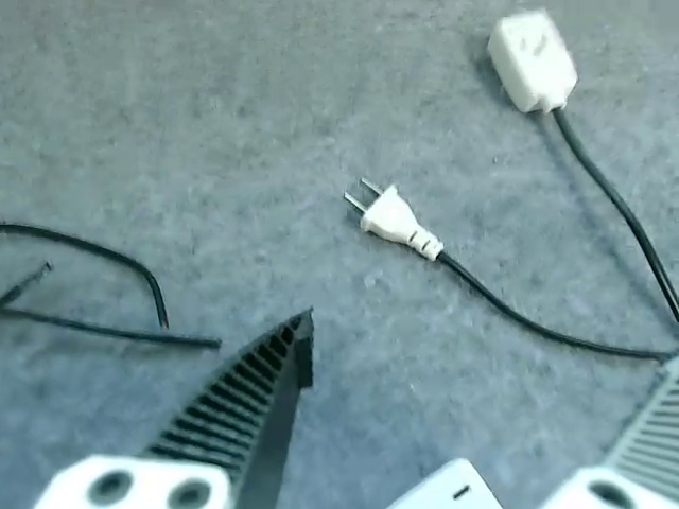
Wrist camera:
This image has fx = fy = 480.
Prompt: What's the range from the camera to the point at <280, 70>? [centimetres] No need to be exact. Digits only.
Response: 28

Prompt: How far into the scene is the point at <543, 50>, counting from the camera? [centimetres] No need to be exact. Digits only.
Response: 25

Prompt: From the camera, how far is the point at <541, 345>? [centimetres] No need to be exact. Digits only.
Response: 20

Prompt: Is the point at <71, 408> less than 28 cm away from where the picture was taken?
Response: yes

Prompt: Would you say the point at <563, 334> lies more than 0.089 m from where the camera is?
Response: yes

